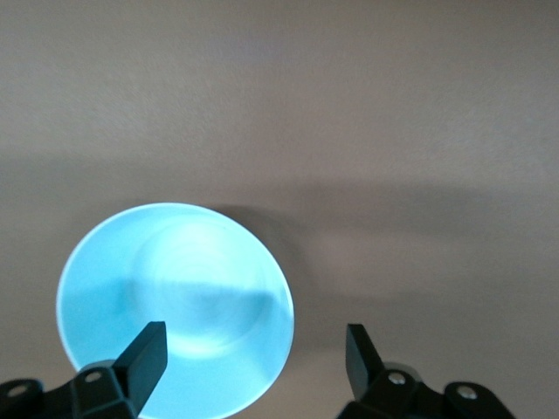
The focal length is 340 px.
Input: For the blue bowl located at (x=175, y=264), give the up-or-down offset from the gripper's boresight in the wrist image. Give it in inches. Positive means down.
Output: -0.9
Input: Would the blue bowl located at (x=175, y=264) remain out ahead of the end effector after it moves 1 inch forward?
Output: Yes.
Input: quick check: the blue bowl located at (x=175, y=264) left or right of the tool tip
Output: left
